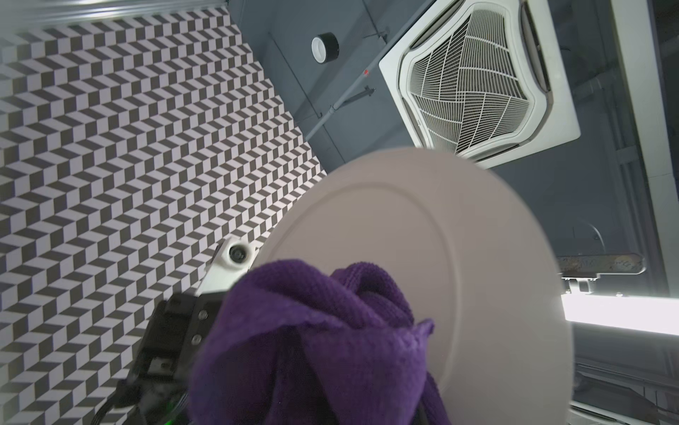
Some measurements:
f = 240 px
I wonder if the spot at pixel x=97, y=347 is further away from the camera than the spot at pixel x=223, y=139.
nope
I wonder if the spot at pixel x=337, y=405 is further away from the camera than the spot at pixel x=141, y=157.
nope
I wonder if the spot at pixel x=174, y=50 is further away from the camera than the spot at pixel x=72, y=173.
yep
I'd like the distance from the camera to the spot at pixel x=94, y=380. (Unit: mm)
approx. 473 mm
